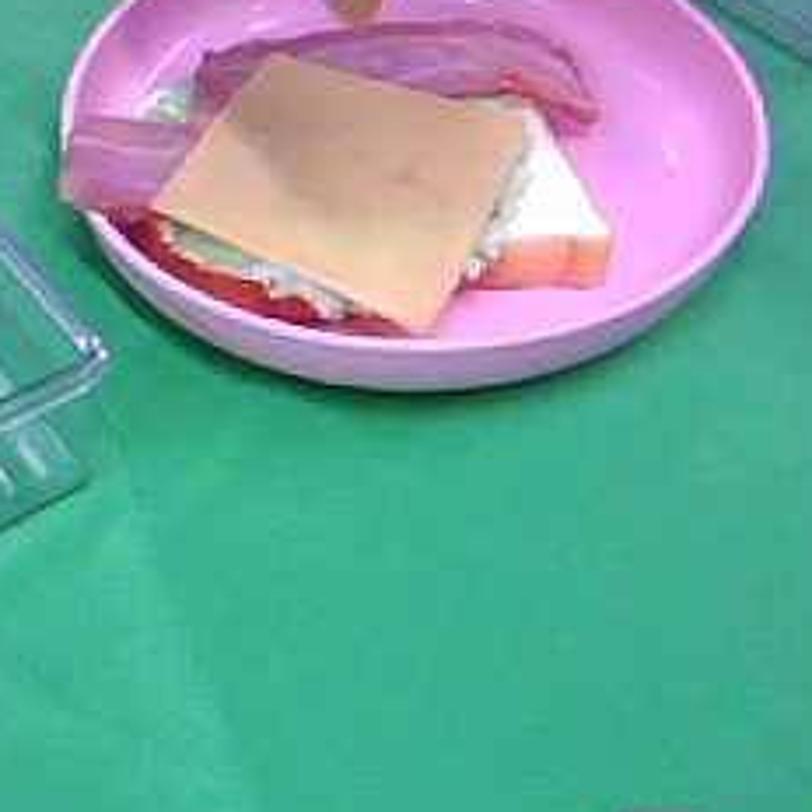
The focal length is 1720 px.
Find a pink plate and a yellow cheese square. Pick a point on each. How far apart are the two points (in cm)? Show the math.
Pink plate: pixel (670, 159), depth ≈ 53.8 cm
Yellow cheese square: pixel (362, 183), depth ≈ 49.7 cm
Gap across the image ≈ 10.1 cm
Depth gap = 53.8 - 49.7 = 4.1 cm
Distance = √(gap across the image² + depth gap²) = √(10.1² + 4.1²) = 10.9 cm
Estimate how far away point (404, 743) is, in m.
0.415
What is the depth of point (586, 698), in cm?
42.2
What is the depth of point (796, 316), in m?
0.506
